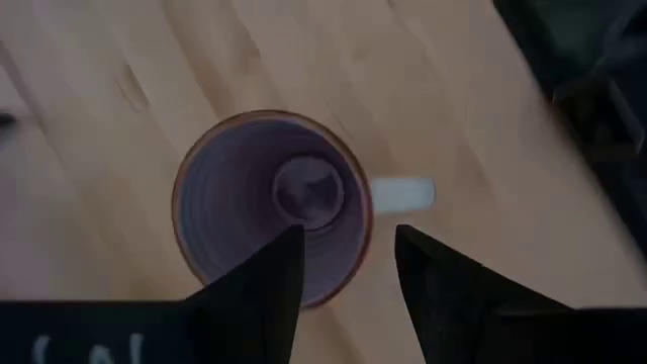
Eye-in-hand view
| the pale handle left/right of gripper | right |
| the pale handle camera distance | 22.8 centimetres |
